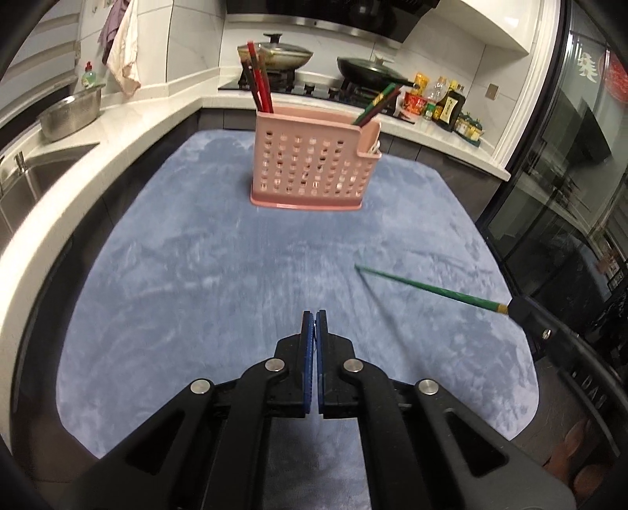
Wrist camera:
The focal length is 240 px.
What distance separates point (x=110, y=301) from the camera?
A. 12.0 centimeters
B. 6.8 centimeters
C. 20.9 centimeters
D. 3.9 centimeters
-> C.
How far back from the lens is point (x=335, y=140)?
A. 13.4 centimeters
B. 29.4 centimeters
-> B.
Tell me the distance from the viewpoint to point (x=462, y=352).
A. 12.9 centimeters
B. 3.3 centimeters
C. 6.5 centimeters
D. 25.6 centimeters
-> D.
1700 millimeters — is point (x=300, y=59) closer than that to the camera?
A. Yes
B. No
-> A.
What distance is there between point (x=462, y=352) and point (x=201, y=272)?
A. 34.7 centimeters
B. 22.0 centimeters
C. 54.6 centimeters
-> A.
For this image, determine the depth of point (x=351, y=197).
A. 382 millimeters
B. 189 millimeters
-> A.
